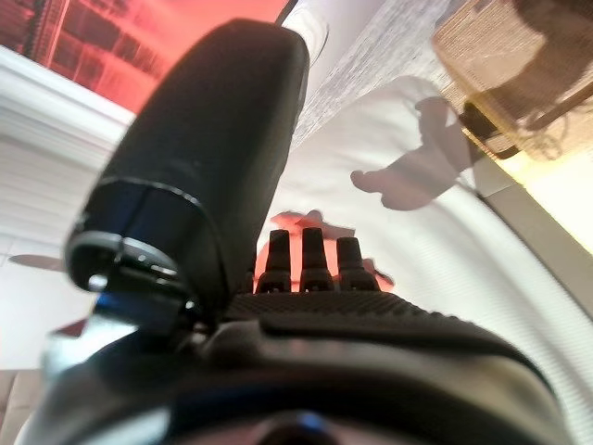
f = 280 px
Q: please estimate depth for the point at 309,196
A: 484 mm
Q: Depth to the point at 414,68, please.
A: 1142 mm
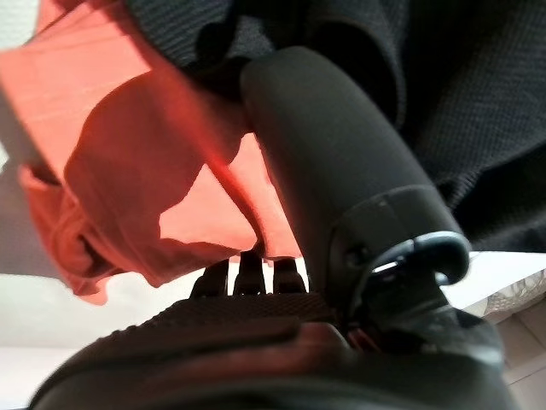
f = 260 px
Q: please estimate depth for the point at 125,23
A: 107 mm
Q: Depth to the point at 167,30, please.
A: 105 mm
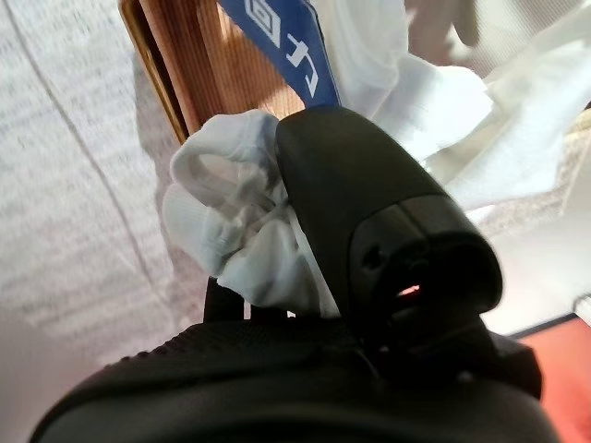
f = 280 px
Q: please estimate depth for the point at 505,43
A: 363 mm
